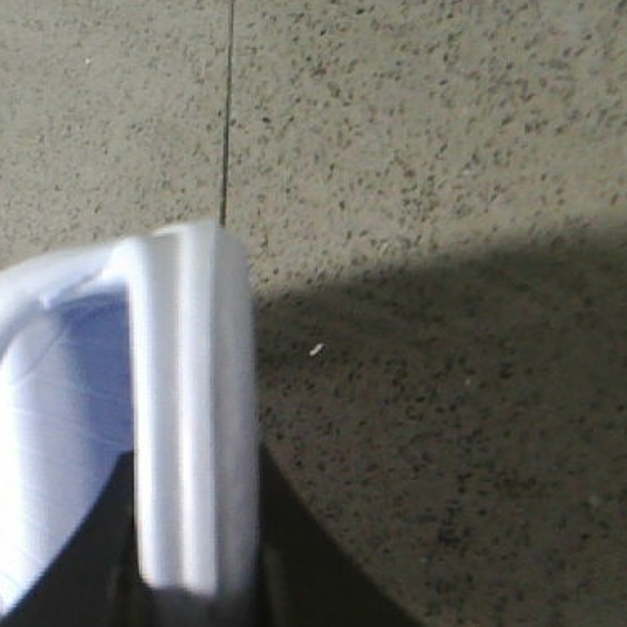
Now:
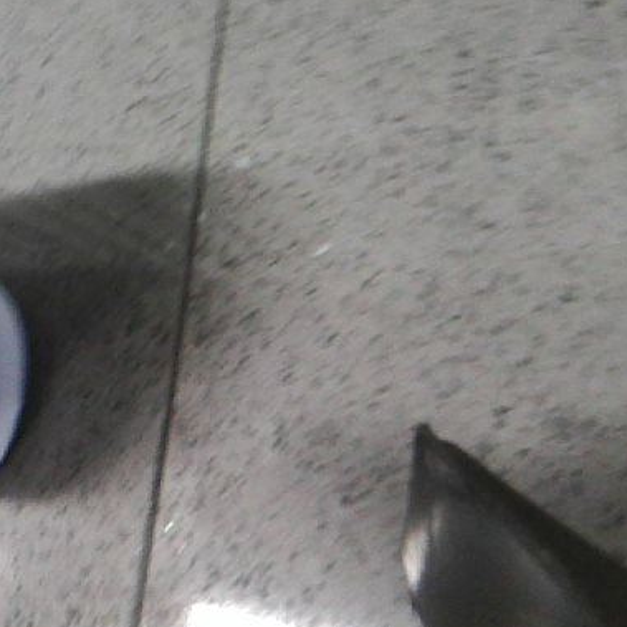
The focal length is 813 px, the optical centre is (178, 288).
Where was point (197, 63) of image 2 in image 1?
[210, 199]
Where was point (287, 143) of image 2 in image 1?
[283, 261]
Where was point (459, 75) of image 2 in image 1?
[409, 192]
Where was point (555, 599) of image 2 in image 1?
on the gripper
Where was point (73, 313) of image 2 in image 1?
hidden
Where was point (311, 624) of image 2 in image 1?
out of view
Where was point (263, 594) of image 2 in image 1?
out of view
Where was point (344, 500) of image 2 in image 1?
hidden
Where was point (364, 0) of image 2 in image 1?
[332, 135]
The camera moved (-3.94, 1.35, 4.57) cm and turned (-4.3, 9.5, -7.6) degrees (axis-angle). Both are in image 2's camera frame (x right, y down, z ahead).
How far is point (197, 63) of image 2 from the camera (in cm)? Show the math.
In image 1: (210, 199)
Lens distortion: small
Corrected for the turn = (210, 199) rotated by (4.3, -9.5, 7.6) degrees = (90, 132)
Disparity in x = 90 - 197 = -107 px
Pixels from centre = 90 - 178 = -88 px
Depth = (focal length · move right - pixels from centre · move ahead) / disparity = (813 · (-3.94) - (-88) · 4.57) / (-107) = (-3203.22 - (-402.16)) / (-107) = -2801.06 / (-107) = 26.2 cm
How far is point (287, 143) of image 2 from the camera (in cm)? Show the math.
In image 1: (283, 261)
Lens distortion: small
Corrected for the turn = (283, 261) rotated by (4.3, -9.5, 7.6) degrees = (155, 205)
Disparity in x = 155 - 287 = -132 px
Pixels from centre = 155 - 178 = -23 px
Depth = (focal length · move right - pixels from centre · move ahead) / disparity = (813 · (-3.94) - (-23) · 4.57) / (-132) = (-3203.22 - (-105.11)) / (-132) = -3098.11 / (-132) = 23.5 cm
